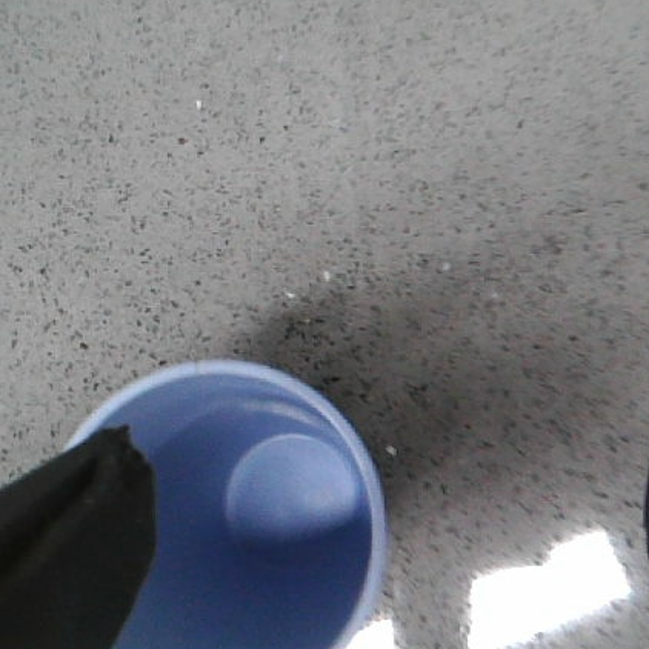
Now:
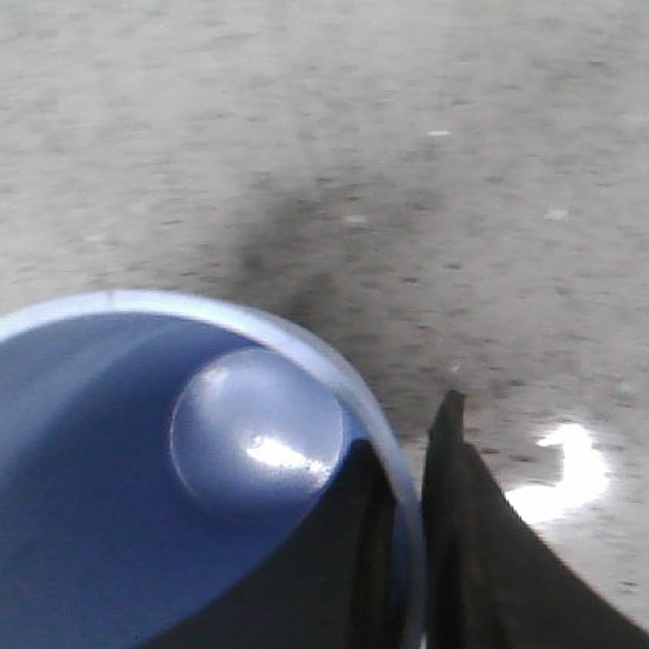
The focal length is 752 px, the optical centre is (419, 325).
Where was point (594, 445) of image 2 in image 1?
out of view
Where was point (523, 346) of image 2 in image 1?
[628, 415]
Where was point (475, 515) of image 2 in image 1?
on the gripper
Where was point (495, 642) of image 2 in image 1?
on the gripper
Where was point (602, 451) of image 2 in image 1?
out of view
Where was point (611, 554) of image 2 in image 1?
out of view
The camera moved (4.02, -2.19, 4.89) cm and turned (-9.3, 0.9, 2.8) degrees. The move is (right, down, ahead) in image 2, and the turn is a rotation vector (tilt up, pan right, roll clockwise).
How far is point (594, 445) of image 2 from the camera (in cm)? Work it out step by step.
In image 1: out of view, so can't triangulate
Estimated depth ~ 22.4 cm
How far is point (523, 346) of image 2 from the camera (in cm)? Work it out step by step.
In image 1: (628, 415)
Lens distortion: small
Without the rotation = (628, 415) rotated by (9.3, -0.9, -2.8) degrees = (615, 282)
Disparity in x = 615 - 523 = 92 px
Pixels from centre = 615 - 419 = 196 px
Depth = (focal length * move right - pixels from centre * move ahead) / disparity = (752 * 4.02 - 196 * 4.89) / 92 = (3023.04 - 958.44) / 92 = 2064.6 / 92 = 22.4 cm
